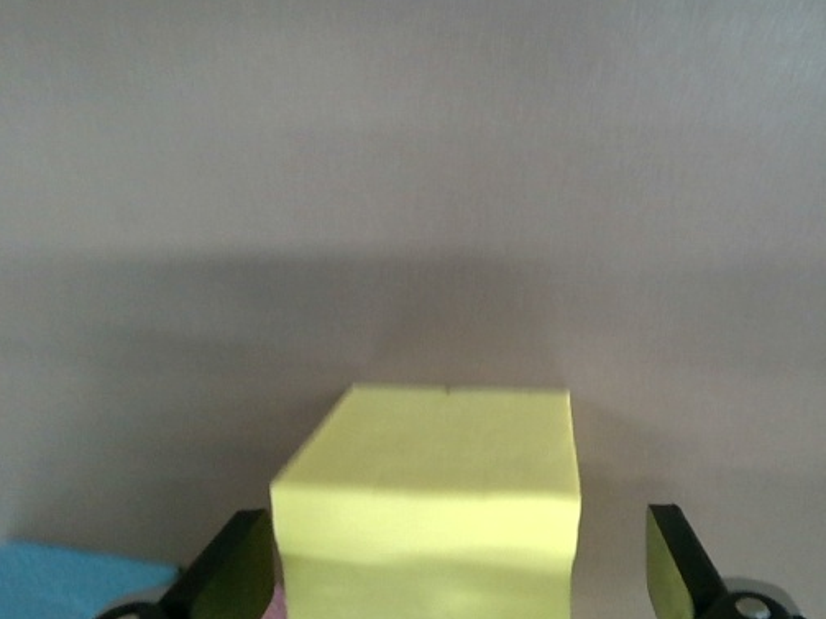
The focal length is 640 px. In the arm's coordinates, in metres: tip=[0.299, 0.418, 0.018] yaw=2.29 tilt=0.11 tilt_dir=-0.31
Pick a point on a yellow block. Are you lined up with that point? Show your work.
Yellow block: at (434, 521)
Where the gripper would land: (459, 517)
Error right in the image ≈ 0.003 m
Error up in the image ≈ 0.024 m
Image right, in the arm's axes = (cos(yaw), sin(yaw)) = (cos(2.29), sin(2.29)) = (-0.659, 0.752)
Image up, in the arm's axes = (-sin(yaw), cos(yaw)) = (-0.752, -0.659)
Move = error right × image right + error up × image up = 0.003 × (-0.659, 0.752) + 0.024 × (-0.752, -0.659) = (-0.020, -0.014) m
Target = tip + move = (0.299, 0.418) + (-0.020, -0.014) = (0.279, 0.404) m
Length of the move = √((-0.020)² + (-0.014)²) = 0.024 m
Lined up (within 0.02 m)? 0.024 ≥ 0.02, so no
